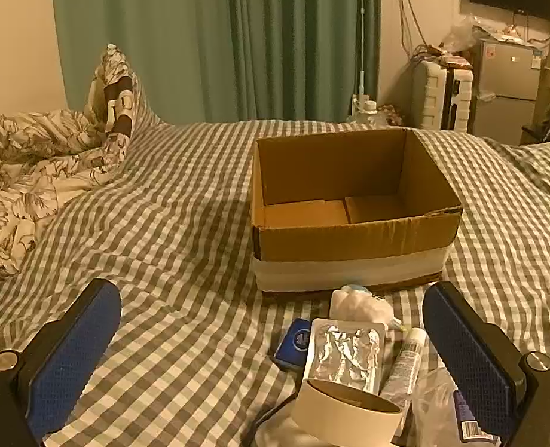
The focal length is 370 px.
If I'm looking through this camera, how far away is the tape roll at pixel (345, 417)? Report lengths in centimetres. 21.3 cm from the camera.
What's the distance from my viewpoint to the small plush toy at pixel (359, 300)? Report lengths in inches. 13.8 in, roughly.
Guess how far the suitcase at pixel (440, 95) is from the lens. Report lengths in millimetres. Estimated at 1691 mm.
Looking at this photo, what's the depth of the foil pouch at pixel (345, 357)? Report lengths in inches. That's 12.5 in.
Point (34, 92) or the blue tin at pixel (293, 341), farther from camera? Point (34, 92), by depth.
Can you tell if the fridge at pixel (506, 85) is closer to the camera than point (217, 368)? no
